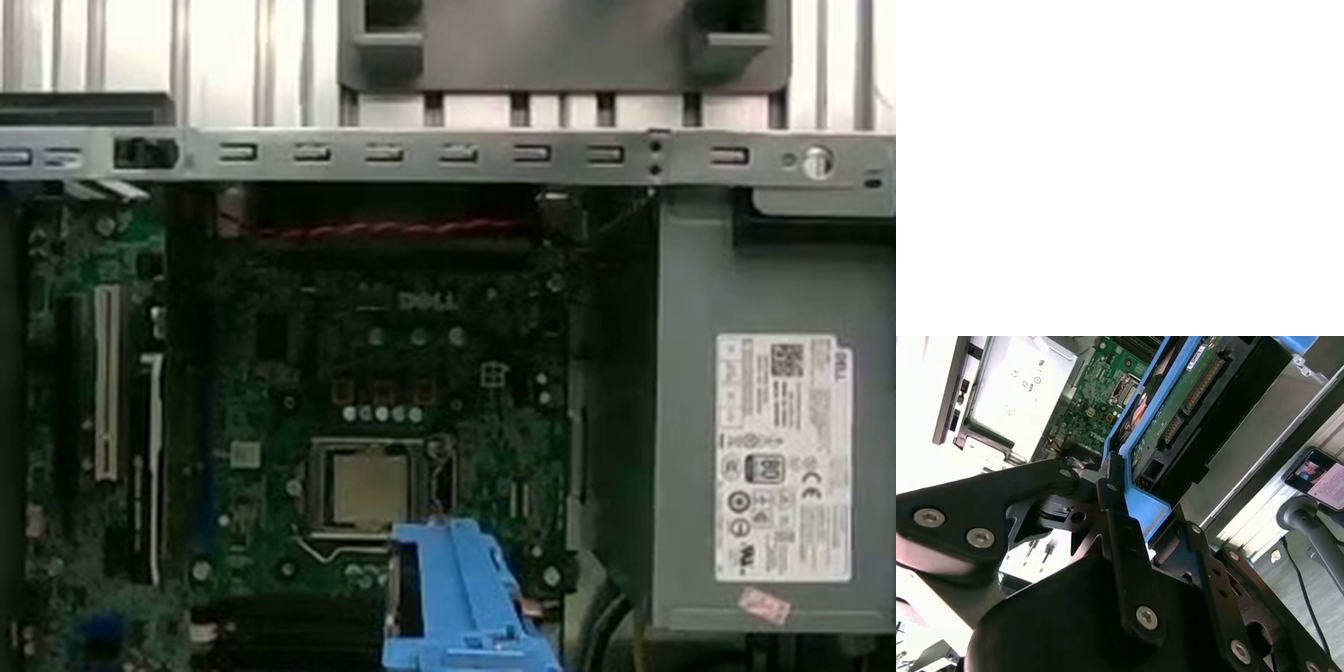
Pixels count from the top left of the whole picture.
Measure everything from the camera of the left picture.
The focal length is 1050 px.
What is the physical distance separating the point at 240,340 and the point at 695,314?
21.8 cm

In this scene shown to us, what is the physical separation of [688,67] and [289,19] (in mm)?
184

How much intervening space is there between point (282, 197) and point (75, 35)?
22.0 cm

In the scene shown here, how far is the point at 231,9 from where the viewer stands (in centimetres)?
48.3

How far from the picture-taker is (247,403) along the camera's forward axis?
46.7 centimetres

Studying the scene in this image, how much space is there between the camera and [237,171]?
31.2cm

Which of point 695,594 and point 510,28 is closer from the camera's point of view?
point 695,594

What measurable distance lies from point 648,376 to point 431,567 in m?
0.154

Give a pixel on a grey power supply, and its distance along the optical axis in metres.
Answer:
(778, 448), 0.331 metres

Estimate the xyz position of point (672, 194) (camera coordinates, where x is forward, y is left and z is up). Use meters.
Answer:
(0.331, -0.070, 0.044)

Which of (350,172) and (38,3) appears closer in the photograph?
(350,172)

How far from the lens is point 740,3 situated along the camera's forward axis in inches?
18.13

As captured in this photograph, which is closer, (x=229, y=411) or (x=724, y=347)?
(x=724, y=347)

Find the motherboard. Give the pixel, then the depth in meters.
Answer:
(356,422), 0.467 meters

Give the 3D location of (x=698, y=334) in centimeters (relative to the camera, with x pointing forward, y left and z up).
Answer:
(33.1, -7.8, 0.0)

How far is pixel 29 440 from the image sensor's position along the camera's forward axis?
46.3 cm

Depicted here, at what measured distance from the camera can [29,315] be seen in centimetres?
46.3

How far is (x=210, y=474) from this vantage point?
46.5 centimetres

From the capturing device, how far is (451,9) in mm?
480
